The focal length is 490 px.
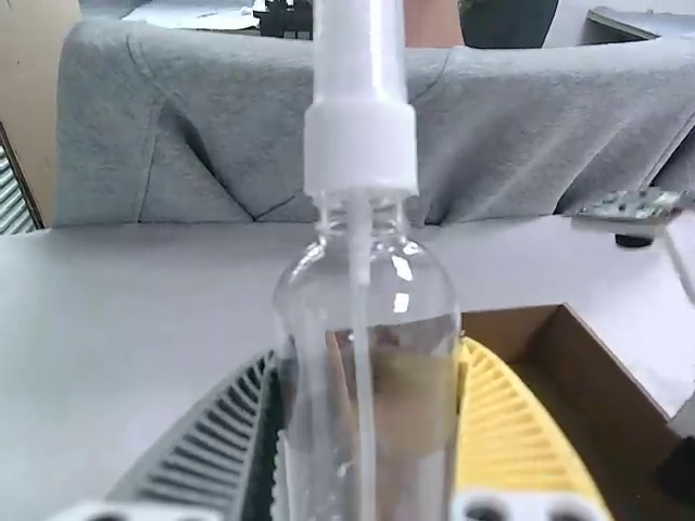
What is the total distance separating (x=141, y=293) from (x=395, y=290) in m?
0.354

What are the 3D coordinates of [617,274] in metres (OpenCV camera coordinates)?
(0.240, 0.011, 0.441)

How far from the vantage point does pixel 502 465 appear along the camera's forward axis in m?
0.085

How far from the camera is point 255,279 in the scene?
41.9 centimetres

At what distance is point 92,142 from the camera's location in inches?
14.61

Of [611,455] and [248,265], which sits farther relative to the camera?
[248,265]

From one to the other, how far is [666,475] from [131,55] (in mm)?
358

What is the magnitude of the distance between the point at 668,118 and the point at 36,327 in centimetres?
51.4

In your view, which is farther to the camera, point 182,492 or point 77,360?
point 77,360

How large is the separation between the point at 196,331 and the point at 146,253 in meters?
0.125

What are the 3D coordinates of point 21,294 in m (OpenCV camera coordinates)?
(-0.267, 0.027, 0.400)

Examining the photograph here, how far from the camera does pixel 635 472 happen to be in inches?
10.08

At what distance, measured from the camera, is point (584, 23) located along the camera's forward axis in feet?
6.494

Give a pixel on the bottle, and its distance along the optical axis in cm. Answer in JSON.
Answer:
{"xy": [366, 326], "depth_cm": 9.7}

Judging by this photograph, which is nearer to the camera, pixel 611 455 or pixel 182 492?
pixel 182 492

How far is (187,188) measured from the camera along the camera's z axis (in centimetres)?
41.5

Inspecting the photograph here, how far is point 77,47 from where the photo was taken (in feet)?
1.027

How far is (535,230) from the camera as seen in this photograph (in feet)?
1.633
